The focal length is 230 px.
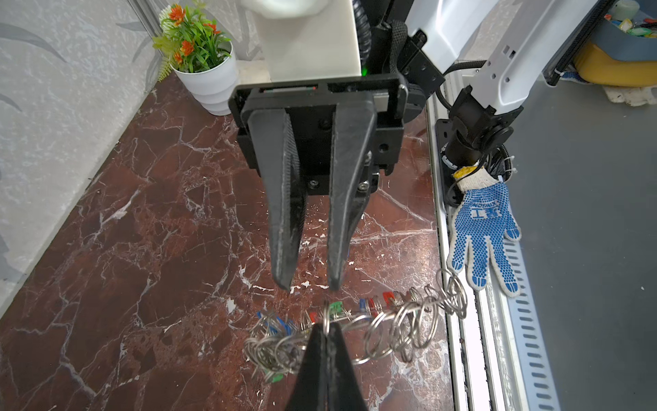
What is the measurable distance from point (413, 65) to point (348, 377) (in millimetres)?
218

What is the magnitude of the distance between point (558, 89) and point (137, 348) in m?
0.976

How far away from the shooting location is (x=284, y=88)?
13.3 cm

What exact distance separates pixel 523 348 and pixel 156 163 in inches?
28.64

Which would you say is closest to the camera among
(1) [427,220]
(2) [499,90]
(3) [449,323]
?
(2) [499,90]

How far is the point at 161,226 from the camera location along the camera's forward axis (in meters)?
0.435

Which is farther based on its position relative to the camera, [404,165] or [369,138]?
[404,165]

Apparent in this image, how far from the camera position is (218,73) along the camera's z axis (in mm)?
461

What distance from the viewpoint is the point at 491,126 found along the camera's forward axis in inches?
13.45

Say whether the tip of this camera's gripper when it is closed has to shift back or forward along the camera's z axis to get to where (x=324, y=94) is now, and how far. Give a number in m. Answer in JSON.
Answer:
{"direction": "forward", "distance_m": 0.030}

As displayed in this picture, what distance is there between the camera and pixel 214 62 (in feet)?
1.518

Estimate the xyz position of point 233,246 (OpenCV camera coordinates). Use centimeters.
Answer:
(-16.8, 7.0, 41.3)

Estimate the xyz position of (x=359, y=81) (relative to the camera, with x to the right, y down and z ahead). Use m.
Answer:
(0.018, -0.064, 0.128)

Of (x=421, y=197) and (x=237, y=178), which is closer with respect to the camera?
(x=421, y=197)

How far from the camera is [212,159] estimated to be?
501 mm

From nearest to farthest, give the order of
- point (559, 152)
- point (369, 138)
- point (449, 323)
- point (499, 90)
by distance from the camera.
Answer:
point (369, 138)
point (499, 90)
point (449, 323)
point (559, 152)

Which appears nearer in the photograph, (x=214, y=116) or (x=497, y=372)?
(x=497, y=372)

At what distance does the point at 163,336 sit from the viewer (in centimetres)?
35.4

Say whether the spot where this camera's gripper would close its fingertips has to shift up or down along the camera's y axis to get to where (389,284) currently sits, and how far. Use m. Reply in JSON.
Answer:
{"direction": "down", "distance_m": 0.071}

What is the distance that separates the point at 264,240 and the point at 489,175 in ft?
1.405

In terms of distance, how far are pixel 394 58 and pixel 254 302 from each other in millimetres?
361

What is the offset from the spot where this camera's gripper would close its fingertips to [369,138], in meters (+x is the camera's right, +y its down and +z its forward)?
(0.021, -0.081, 0.018)

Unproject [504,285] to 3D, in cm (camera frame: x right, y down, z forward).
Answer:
(27.5, 11.7, 35.7)

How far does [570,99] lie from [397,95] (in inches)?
26.92

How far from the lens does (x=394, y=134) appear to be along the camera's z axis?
0.141 metres

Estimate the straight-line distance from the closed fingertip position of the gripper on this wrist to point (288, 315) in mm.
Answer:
295

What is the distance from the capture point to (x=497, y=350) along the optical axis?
329mm
